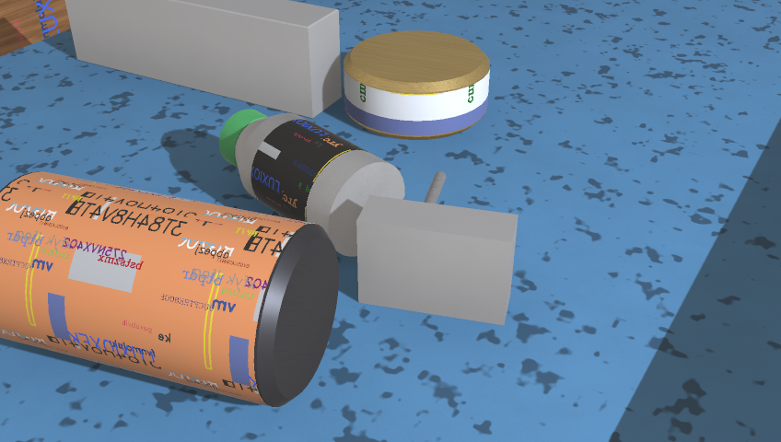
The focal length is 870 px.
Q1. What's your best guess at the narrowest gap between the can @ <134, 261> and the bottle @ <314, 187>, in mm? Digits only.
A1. 35

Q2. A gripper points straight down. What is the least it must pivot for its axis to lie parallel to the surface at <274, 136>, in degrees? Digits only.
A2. 63

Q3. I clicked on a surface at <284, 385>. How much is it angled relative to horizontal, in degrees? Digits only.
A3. 90

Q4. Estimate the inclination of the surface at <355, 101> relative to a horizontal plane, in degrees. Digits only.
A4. 90

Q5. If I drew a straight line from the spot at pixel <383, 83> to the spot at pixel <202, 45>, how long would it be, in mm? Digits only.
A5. 124

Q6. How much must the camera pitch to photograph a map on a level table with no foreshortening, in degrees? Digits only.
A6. 57

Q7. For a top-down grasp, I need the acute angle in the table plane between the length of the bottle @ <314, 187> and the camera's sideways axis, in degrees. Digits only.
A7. 47

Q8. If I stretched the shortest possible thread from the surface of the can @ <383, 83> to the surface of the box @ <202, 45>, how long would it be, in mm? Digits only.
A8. 6

